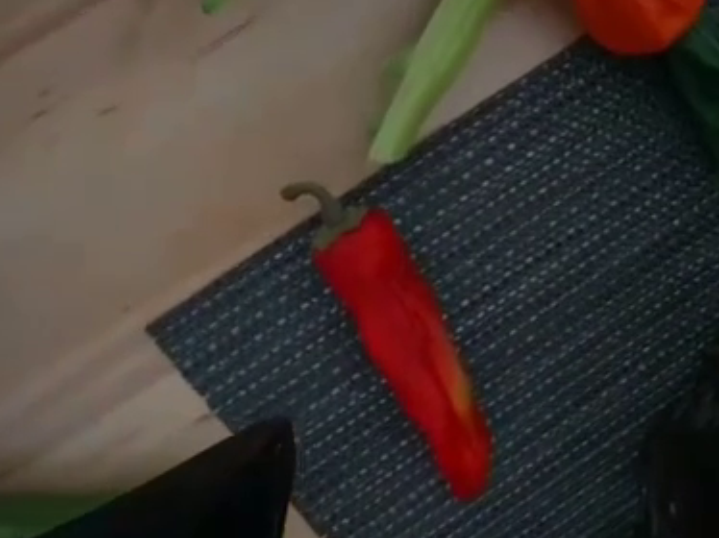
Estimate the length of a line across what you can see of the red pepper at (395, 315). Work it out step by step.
True size ≈ 13.0 cm
Opposite edges: (321, 187), (489, 476)
Size in pixels = √((489 − 321)² + (476 − 187)²) = 334 px
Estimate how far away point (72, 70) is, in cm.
20.1
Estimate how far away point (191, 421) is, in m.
0.240
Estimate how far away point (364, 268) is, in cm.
20.8
